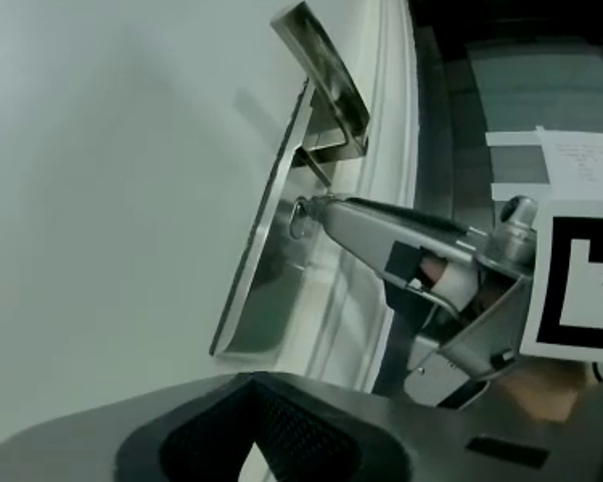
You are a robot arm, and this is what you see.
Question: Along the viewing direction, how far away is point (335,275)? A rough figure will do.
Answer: 0.24 m

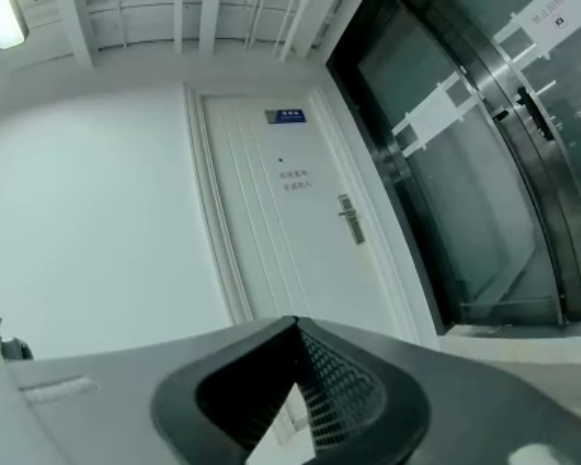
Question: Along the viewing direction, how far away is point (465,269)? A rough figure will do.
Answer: 1.23 m

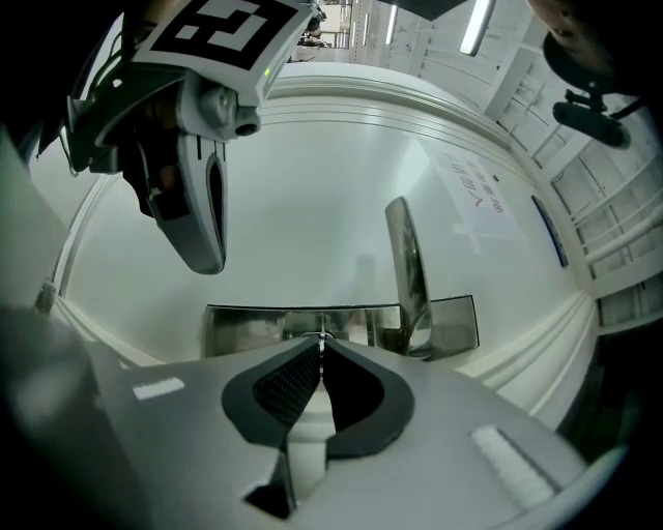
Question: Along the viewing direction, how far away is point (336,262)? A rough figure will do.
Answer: 0.18 m

